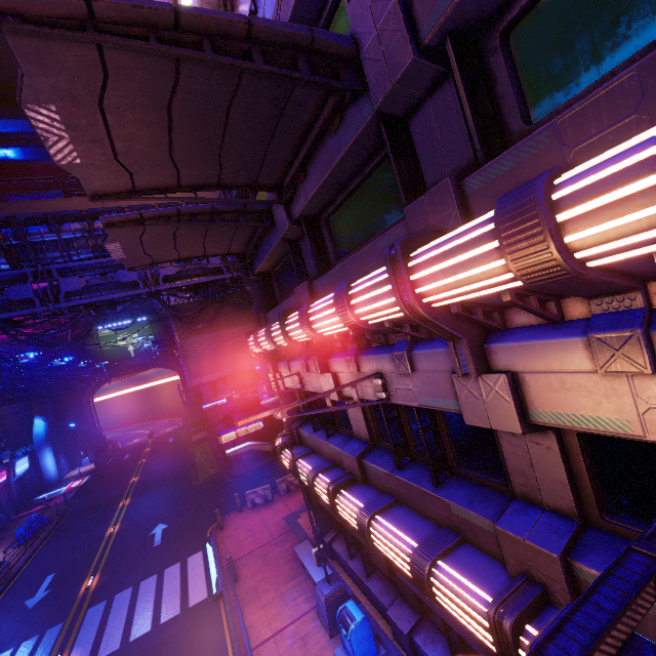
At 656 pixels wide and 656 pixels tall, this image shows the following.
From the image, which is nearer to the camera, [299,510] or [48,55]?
[48,55]

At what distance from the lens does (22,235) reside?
1680 cm

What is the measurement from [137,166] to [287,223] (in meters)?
3.48

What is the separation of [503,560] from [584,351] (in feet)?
11.9

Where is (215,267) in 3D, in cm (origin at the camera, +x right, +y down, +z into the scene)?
(-741, -403, 2166)

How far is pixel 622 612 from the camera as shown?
0.96 metres

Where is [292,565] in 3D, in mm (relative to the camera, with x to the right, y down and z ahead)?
(-1436, 9636, 13320)

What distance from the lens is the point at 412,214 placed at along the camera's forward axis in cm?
457

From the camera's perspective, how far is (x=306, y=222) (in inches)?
340

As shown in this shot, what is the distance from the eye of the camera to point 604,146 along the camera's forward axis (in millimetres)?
2701

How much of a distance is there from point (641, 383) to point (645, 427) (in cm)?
42

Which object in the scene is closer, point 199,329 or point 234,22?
point 234,22

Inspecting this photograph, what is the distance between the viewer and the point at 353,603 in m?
9.27

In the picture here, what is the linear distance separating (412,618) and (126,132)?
1252 centimetres

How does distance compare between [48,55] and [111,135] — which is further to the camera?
[111,135]

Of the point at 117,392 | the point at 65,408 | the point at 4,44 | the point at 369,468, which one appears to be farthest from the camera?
the point at 117,392

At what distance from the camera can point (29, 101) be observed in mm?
4137

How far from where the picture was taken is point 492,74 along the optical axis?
151 inches

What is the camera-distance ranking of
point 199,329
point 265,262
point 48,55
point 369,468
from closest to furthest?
1. point 48,55
2. point 369,468
3. point 265,262
4. point 199,329

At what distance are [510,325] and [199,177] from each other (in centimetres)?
662

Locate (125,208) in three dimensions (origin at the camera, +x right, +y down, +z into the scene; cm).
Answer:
(-1126, -664, 1825)

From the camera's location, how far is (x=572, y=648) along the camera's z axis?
3.00 ft

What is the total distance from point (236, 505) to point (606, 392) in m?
21.9
